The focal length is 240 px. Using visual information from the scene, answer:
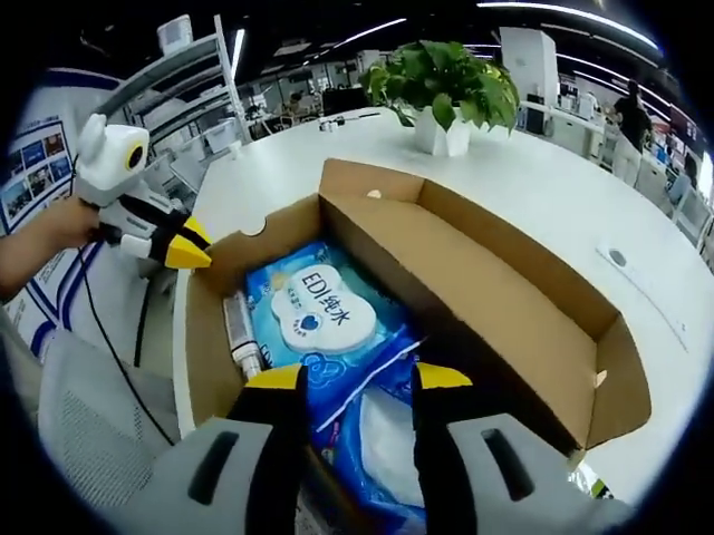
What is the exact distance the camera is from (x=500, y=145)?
0.54 m

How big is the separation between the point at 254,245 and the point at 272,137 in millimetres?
1249

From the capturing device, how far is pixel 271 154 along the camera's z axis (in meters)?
0.81

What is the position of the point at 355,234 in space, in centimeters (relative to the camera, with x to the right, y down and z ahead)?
(-0.2, -2.4, 19.1)

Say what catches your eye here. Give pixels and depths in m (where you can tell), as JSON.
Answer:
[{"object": "blue wet-wipe pack", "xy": [324, 324], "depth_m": 0.174}, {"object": "brown cardboard shoe box", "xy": [491, 290]}]

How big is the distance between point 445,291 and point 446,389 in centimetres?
6.5

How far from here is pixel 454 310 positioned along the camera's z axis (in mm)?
113

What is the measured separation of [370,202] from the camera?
252 mm

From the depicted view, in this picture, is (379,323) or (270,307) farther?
(270,307)

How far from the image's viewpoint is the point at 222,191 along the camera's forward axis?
620 mm

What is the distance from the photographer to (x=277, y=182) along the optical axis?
54.6cm

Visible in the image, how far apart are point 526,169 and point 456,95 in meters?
0.23

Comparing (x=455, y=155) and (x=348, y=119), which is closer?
(x=455, y=155)

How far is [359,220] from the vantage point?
190 mm

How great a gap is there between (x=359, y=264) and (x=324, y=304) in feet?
0.16

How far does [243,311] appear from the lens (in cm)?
21.3

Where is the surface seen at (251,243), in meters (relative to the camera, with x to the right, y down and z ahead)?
(-0.109, -0.020, 0.223)

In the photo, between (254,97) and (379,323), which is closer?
(379,323)
